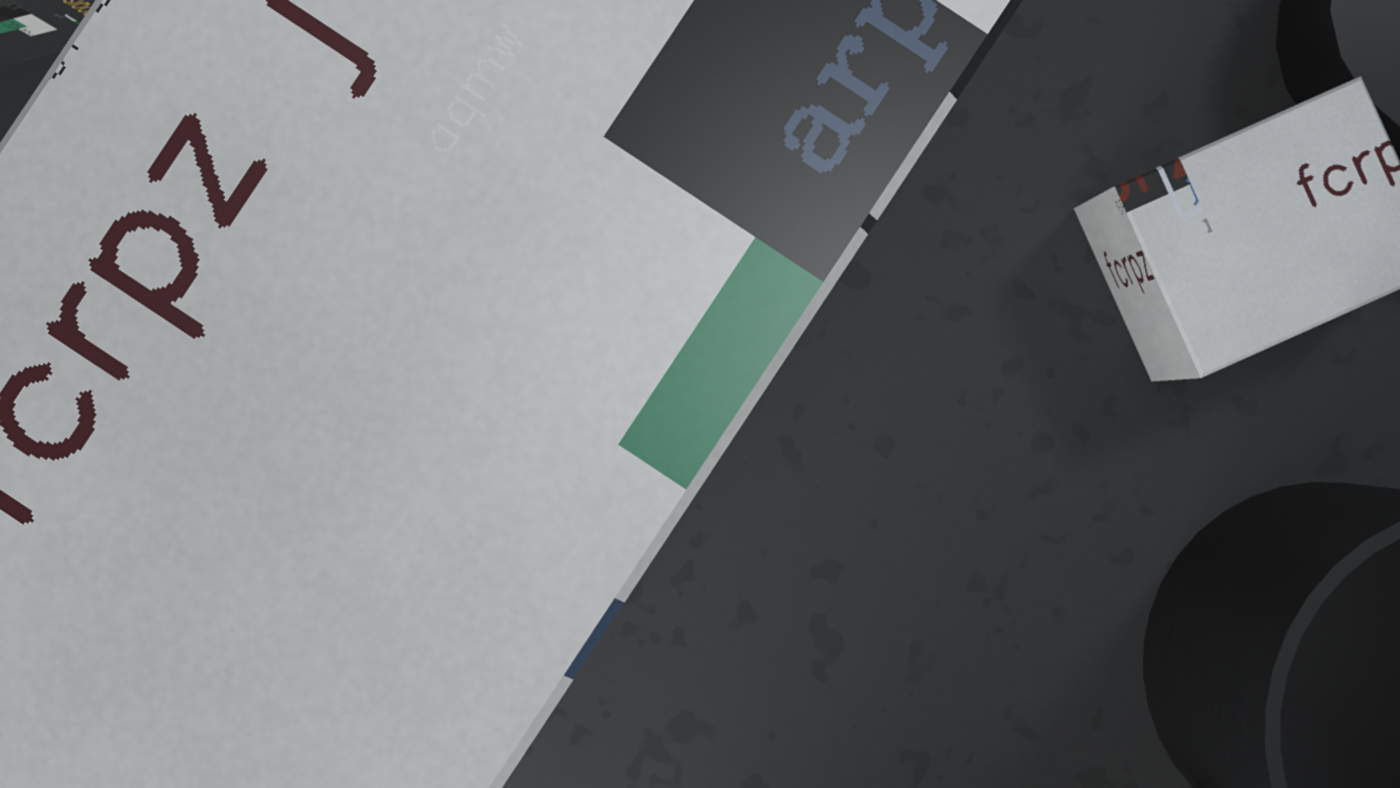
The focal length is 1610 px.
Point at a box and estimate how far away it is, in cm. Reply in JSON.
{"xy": [1253, 235], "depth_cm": 36.4}
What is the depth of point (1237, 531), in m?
0.38
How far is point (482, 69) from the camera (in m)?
0.12
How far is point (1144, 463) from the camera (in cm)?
40.5
